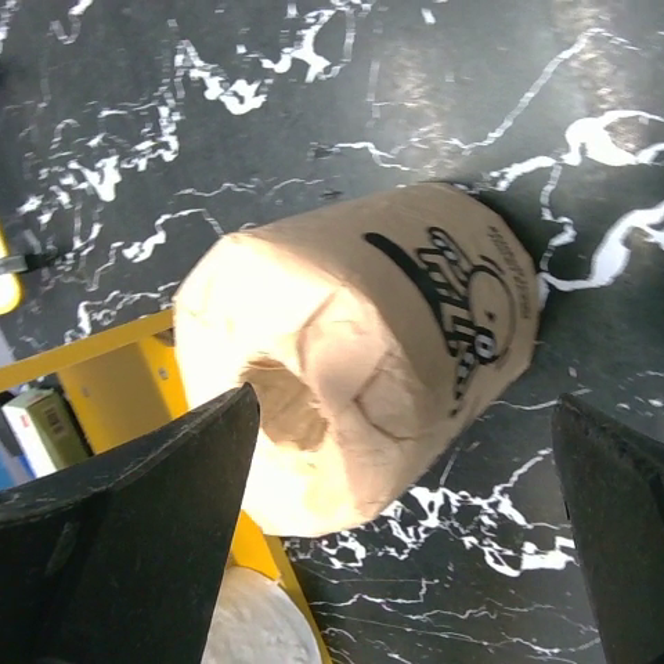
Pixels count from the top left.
Does the tan roll at (376, 317) fail to be farther from the lens than the white roll at (259, 628)?
yes
Are both of these false from the camera's view: 'the white roll at (259, 628) is left of the gripper' and 'the gripper is right of the white roll at (259, 628)'?
no
If a bug swapped left and right in a detector, which object would it wrongly call the right one, the tan roll at (376, 317) or the white roll at (259, 628)?
the white roll
If a function returns true when its first argument is nearer the camera, does `check(the white roll at (259, 628), the tan roll at (376, 317))` return true?
no
